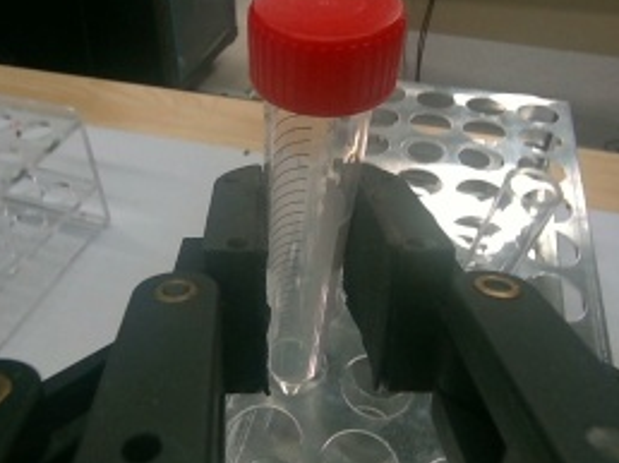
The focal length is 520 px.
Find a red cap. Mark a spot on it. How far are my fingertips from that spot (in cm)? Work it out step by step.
Where the fingertips would meet: at (309, 246), depth ≈ 11.2 cm
Red cap: at (327, 17), depth ≈ 6.0 cm
Ahead = object depth - fingertip depth = 6.0 - 11.2 = -5.2 cm
Right of the fingertips ≈ -0.2 cm
Down from the fingertips ≈ -2.9 cm
Distance = √(ahead² + right² + down²) = √((-5.2)² + (-0.2)² + (-2.9)²) = 6.0 cm
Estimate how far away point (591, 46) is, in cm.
126.5
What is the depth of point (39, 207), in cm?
26.8
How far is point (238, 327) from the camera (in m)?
0.078
